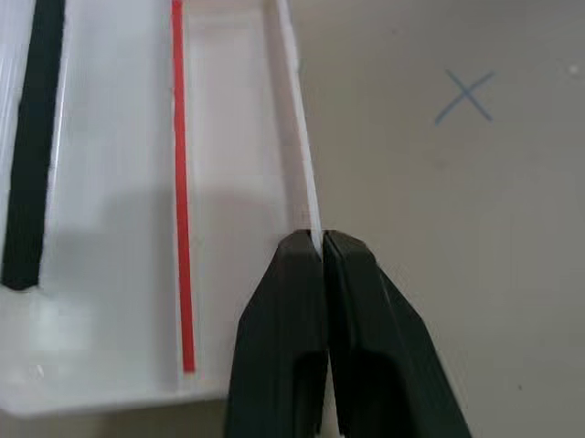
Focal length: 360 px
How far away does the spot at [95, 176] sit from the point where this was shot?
12.0 centimeters
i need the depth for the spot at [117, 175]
12.1 centimeters
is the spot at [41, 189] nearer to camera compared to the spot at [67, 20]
yes
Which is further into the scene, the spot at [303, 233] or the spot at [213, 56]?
the spot at [213, 56]
